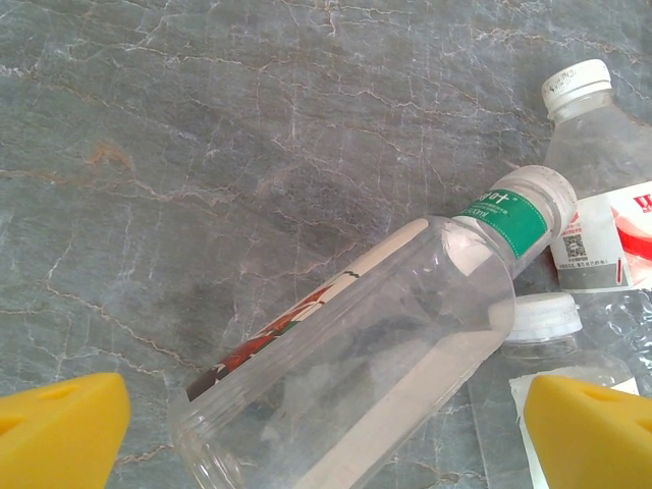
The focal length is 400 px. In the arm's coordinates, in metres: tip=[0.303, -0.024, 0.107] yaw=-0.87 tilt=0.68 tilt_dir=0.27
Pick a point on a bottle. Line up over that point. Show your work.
Bottle: at (311, 404)
Going straight down, the gripper lands at: (287, 368)
Gap right in the picture ~ 0.007 m
Gap up in the picture ~ -0.011 m
Picture right, in the arm's axes = (cos(yaw), sin(yaw)) = (cos(-0.87), sin(-0.87)) = (0.645, -0.764)
Picture up, in the arm's axes = (-sin(yaw), cos(yaw)) = (0.764, 0.645)
Move = gap right * picture right + gap up * picture up = 0.007 * (0.645, -0.764) + (-0.011) * (0.764, 0.645) = (-0.004, -0.012) m
Goal = tip + move = (0.303, -0.024) + (-0.004, -0.012) = (0.299, -0.036) m
Distance to move = sqrt((-0.004)**2 + (-0.012)**2) = 0.013 m
Lined up before moving (within 0.02 m)? 0.013 < 0.02, so yes
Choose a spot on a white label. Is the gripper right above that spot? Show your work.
White label: at (603, 252)
Going straight down, the gripper lands at: (287, 368)
Gap right in the picture ~ 0.163 m
Gap up in the picture ~ 0.046 m
Picture right, in the arm's axes = (cos(yaw), sin(yaw)) = (cos(-0.87), sin(-0.87)) = (0.645, -0.764)
Picture up, in the arm's axes = (-sin(yaw), cos(yaw)) = (0.764, 0.645)
Move = gap right * picture right + gap up * picture up = 0.163 * (0.645, -0.764) + 0.046 * (0.764, 0.645) = (0.140, -0.095) m
Goal = tip + move = (0.303, -0.024) + (0.140, -0.095) = (0.443, -0.119) m
Distance to move = sqrt(0.140**2 + (-0.095)**2) = 0.169 m
Lined up (within 0.02 m)? 0.169 >= 0.02, so no
